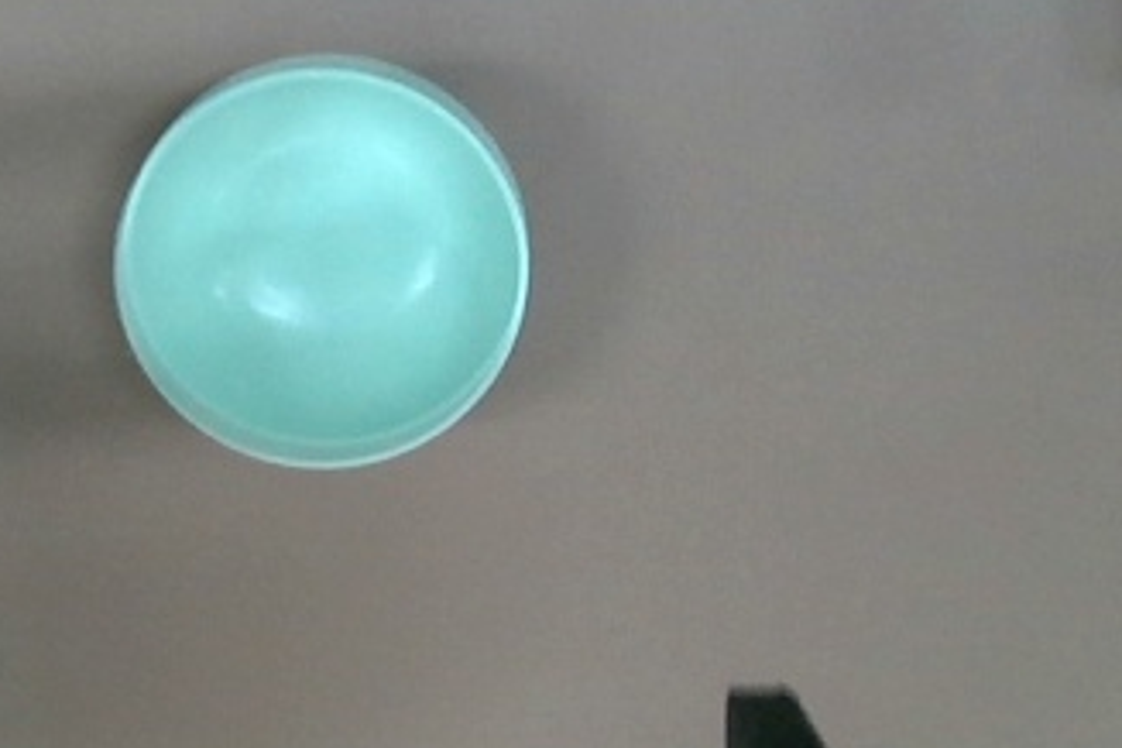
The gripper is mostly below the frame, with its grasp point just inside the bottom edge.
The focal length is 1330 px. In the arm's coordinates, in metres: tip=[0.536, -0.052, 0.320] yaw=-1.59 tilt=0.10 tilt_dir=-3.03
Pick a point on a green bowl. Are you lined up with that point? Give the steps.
Green bowl: pixel (320, 231)
Going straight down, the gripper lands at: (371, 220)
Error right in the picture ≈ -0.018 m
Error up in the picture ≈ -0.004 m
Picture right, in the arm's axes = (cos(yaw), sin(yaw)) = (cos(-1.59), sin(-1.59)) = (-0.019, -1.000)
Picture up, in the arm's axes = (-sin(yaw), cos(yaw)) = (1.000, -0.019)
Move = error right × picture right + error up × picture up = -0.018 × (-0.019, -1.000) + (-0.004) × (1.000, -0.019) = (-0.004, 0.018) m
New position = tip + move = (0.536, -0.052) + (-0.004, 0.018) = (0.532, -0.034) m
Distance to move = √((-0.004)² + 0.018²) = 0.018 m
Lined up (within 0.02 m)? 0.018 < 0.02, so yes
